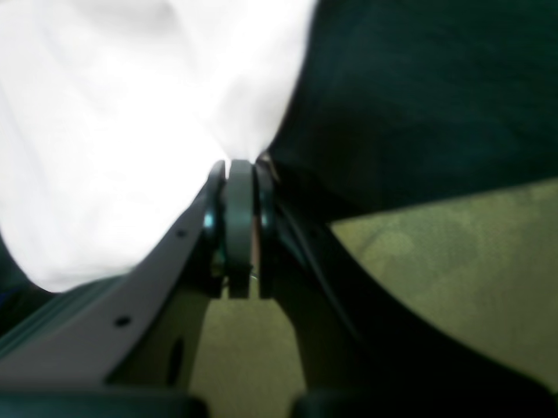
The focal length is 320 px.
Question: The surface at 22,131 is how far from the camera?
(a) 9.4 centimeters (b) 14.0 centimeters (c) 6.3 centimeters
Answer: b

Question: Which lies at the greater depth: the surface at 4,98 or the surface at 294,120?
(a) the surface at 4,98 (b) the surface at 294,120
Answer: a

Question: What is the distance between the camera and the surface at 308,94?
(a) 10.6 centimeters (b) 4.7 centimeters (c) 15.9 centimeters (d) 7.1 centimeters
Answer: a

Question: Judging from the image, how far is the surface at 4,98 from the surface at 512,89?
(a) 10.1 centimeters (b) 5.2 centimeters (c) 19.7 centimeters
Answer: c

Question: I want to know how far the surface at 235,237 is from the camera.
(a) 3.9 centimeters (b) 8.7 centimeters (c) 5.9 centimeters
Answer: b

Question: What's the depth of the surface at 224,229 in this frame?
(a) 9.0 centimeters (b) 4.6 centimeters
Answer: a

